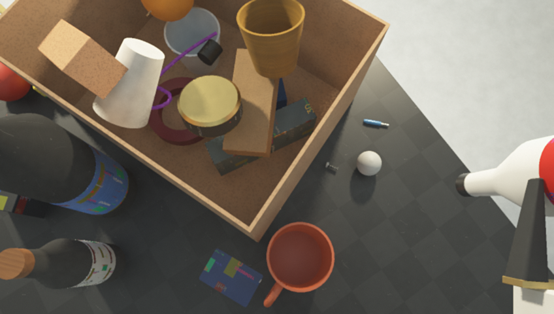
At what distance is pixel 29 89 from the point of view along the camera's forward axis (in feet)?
2.24

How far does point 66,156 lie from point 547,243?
1680mm

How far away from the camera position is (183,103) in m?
0.51

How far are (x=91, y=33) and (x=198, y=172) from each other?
0.905 feet

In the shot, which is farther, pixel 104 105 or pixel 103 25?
pixel 103 25

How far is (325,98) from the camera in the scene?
0.68m

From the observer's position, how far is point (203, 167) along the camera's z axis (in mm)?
644

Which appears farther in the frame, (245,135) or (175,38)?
(175,38)

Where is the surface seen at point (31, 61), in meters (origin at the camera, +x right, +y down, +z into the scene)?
(-0.344, -0.133, 0.541)

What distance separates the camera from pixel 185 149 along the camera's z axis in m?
0.65

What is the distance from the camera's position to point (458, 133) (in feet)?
5.21

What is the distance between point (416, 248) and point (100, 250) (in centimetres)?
47.2

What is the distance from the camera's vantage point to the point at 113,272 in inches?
22.32

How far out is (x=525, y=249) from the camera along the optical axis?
12.59 inches

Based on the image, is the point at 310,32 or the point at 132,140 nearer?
the point at 310,32

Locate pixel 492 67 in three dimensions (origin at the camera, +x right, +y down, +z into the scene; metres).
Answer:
(0.930, -0.388, 1.670)

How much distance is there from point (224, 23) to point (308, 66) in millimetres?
181

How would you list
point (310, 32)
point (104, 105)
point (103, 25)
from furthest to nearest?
point (103, 25)
point (310, 32)
point (104, 105)

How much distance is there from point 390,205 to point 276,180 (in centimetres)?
19.1

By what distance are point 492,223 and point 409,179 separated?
148mm

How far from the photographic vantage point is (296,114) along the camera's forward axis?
1.921ft

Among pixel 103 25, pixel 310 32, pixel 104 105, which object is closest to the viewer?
pixel 104 105

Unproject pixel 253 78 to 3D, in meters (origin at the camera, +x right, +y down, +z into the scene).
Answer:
(-0.034, -0.113, 0.557)
